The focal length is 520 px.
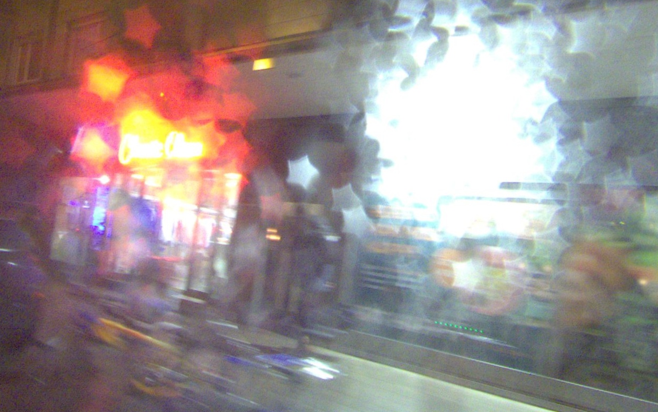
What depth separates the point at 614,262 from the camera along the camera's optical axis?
18.3 ft

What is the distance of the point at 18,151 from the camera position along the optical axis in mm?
14676

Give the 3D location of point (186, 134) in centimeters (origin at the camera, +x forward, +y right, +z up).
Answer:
(527, -141, 66)

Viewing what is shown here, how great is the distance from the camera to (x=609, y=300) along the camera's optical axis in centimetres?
553

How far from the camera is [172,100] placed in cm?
526

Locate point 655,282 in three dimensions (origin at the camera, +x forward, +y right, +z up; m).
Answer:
(5.32, 3.37, -0.76)

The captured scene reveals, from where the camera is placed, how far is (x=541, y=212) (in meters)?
6.11

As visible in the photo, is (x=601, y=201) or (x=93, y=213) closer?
(x=601, y=201)

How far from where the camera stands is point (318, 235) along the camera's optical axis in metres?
6.62

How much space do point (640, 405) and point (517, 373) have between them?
1.24 meters

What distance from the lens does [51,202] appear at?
516 inches

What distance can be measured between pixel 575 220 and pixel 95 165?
10315 mm

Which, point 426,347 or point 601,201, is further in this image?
point 426,347

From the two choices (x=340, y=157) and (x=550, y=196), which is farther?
(x=340, y=157)

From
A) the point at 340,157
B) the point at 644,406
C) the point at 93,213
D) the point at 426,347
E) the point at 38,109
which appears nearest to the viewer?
the point at 644,406

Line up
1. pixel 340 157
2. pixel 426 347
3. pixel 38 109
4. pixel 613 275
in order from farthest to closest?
pixel 38 109 → pixel 340 157 → pixel 426 347 → pixel 613 275

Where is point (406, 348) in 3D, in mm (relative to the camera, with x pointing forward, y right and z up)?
(6793, 1033, -1811)

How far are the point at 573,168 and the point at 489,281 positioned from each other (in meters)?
1.55

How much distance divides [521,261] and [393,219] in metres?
1.83

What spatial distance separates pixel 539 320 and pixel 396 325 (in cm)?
186

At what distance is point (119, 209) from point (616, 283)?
391 inches

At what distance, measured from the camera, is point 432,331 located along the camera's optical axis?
6631 millimetres

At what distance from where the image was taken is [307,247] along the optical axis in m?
6.66
